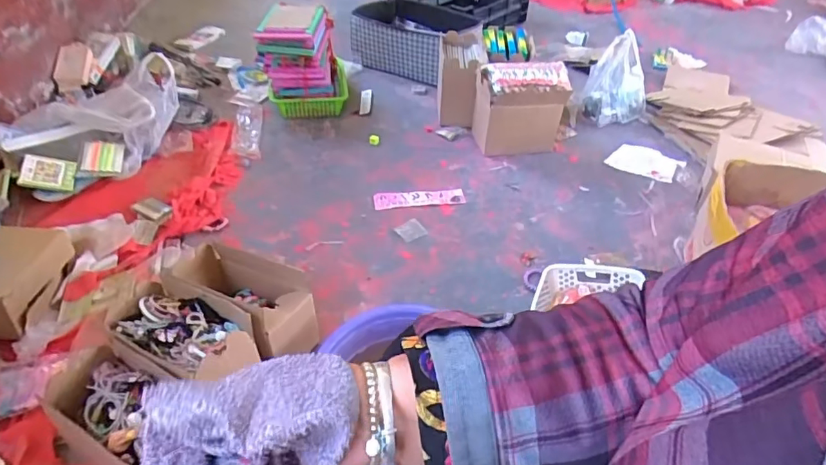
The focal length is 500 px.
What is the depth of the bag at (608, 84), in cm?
169.9
